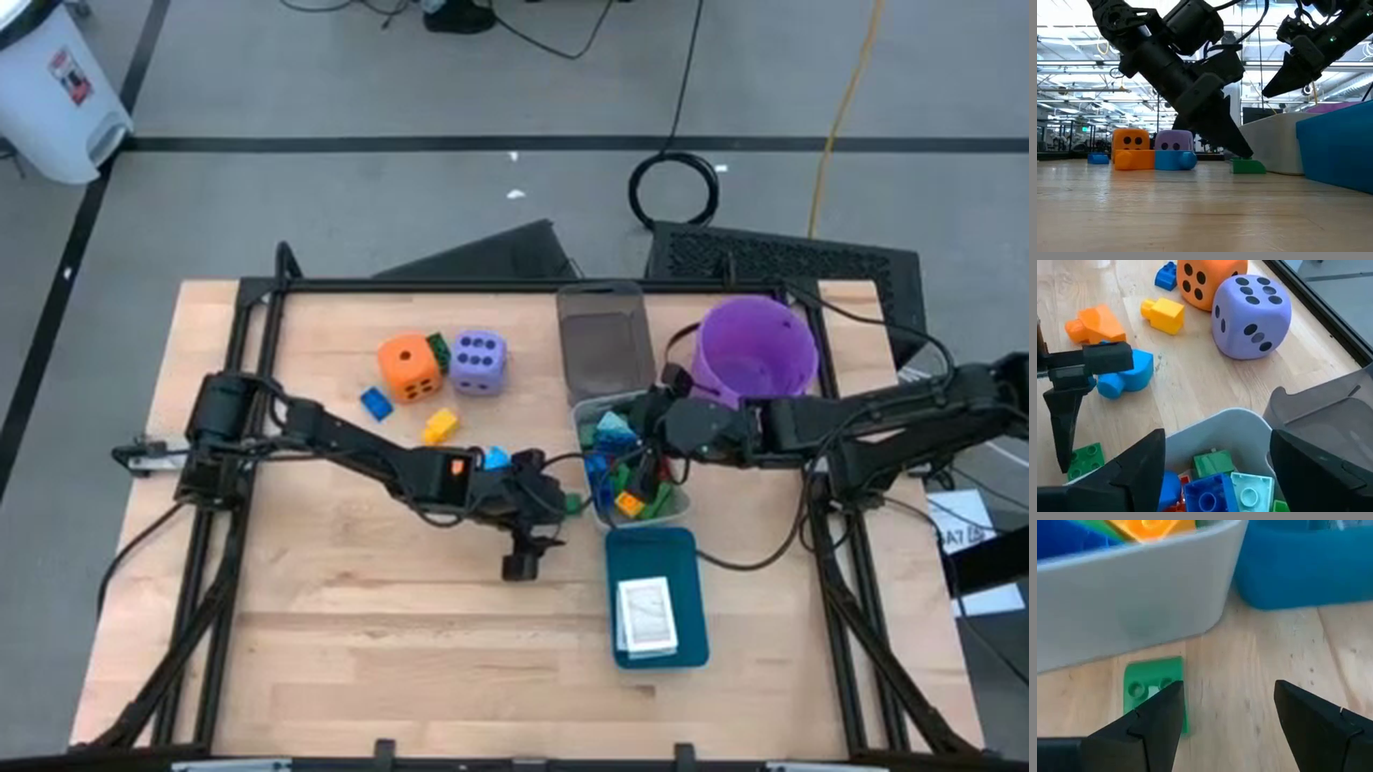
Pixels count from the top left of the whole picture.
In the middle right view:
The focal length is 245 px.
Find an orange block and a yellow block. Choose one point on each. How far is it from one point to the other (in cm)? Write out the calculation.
Orange block: at (1095, 324), depth: about 29.0 cm
Yellow block: at (1163, 312), depth: about 31.8 cm
Offset across the image: about 8.1 cm
Depth offset = 31.8 - 29.0 = 2.8 cm
Straight-line distance = sqrt(offset across the image^2 + depth offset^2) = sqrt(8.1^2 + 2.8^2) = 8.6 cm
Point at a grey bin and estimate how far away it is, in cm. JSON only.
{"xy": [1244, 428], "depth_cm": 19.9}
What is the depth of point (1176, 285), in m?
0.41
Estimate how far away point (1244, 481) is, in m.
0.18
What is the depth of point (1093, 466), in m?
0.21
